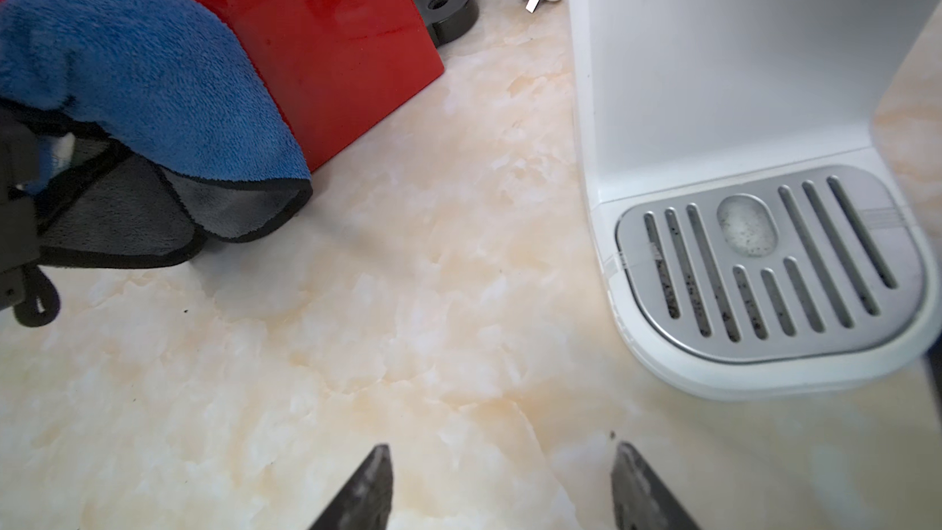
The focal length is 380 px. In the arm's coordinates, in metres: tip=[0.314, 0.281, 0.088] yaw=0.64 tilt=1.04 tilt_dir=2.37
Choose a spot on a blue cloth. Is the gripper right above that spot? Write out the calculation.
Blue cloth: at (132, 79)
Where the gripper would land: (552, 485)
Offset right in the image ≈ -0.157 m
Offset up in the image ≈ 0.141 m
Image right, in the arm's axes = (cos(yaw), sin(yaw)) = (cos(0.64), sin(0.64)) = (0.802, 0.597)
Image up, in the arm's axes = (-sin(yaw), cos(yaw)) = (-0.597, 0.802)
Move = offset right × image right + offset up × image up = -0.157 × (0.802, 0.597) + 0.141 × (-0.597, 0.802) = (-0.210, 0.019) m
New position = tip + move = (0.314, 0.281) + (-0.210, 0.019) = (0.104, 0.300) m
Distance to move = √((-0.210)² + 0.019²) = 0.211 m
Lined up (within 0.02 m)? 0.211 ≥ 0.02, so no
